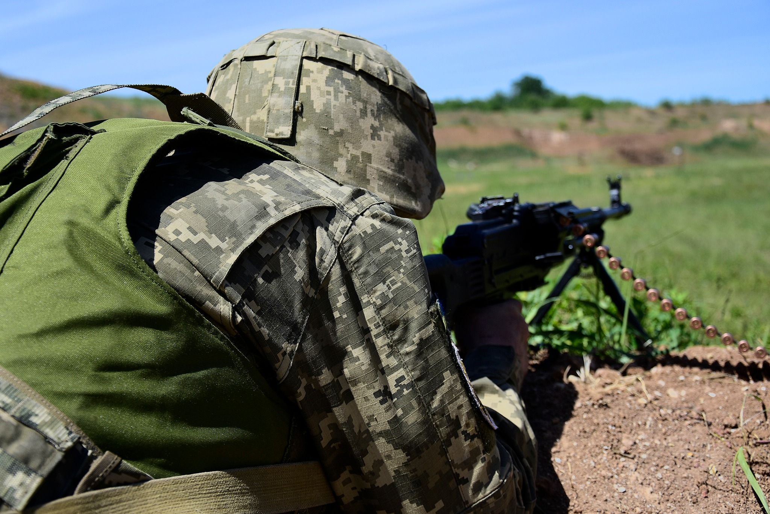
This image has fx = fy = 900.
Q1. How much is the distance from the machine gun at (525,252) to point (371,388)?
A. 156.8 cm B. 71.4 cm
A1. B. 71.4 cm

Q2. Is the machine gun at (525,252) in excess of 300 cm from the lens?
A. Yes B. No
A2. B. No

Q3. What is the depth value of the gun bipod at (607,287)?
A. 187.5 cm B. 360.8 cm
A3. A. 187.5 cm

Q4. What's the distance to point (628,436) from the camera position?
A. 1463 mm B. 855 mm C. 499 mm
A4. A. 1463 mm

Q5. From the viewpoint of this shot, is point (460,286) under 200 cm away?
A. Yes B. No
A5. A. Yes

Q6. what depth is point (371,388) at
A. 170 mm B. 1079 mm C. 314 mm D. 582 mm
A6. B. 1079 mm

